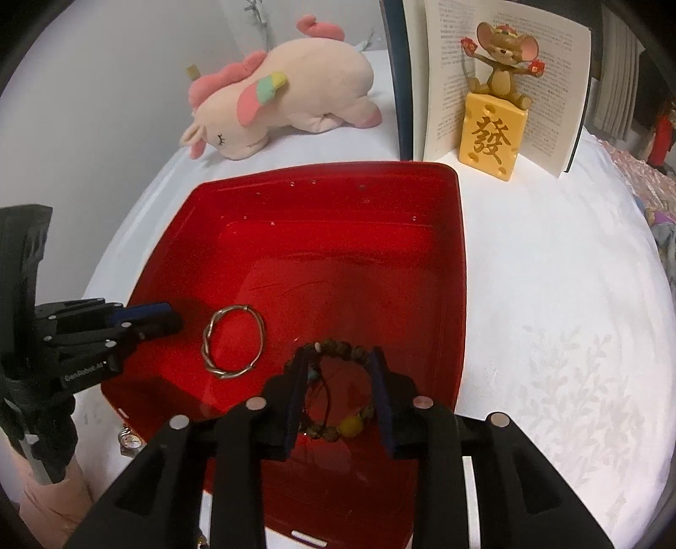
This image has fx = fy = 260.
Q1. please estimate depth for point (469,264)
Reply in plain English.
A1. From the viewpoint of this photo, point (469,264) is 18.8 cm away.

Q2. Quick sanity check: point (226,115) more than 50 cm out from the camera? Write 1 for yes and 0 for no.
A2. 0

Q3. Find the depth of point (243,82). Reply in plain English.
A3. The photo places point (243,82) at a depth of 25.8 cm.

